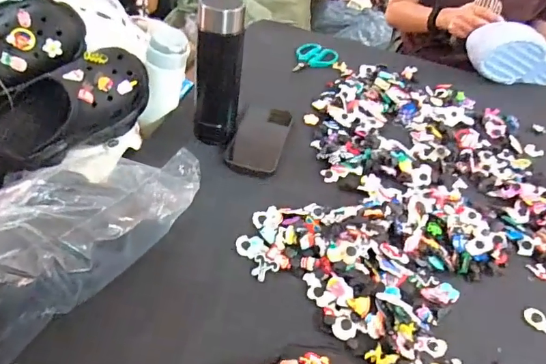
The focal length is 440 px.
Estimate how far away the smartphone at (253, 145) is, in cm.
69.9
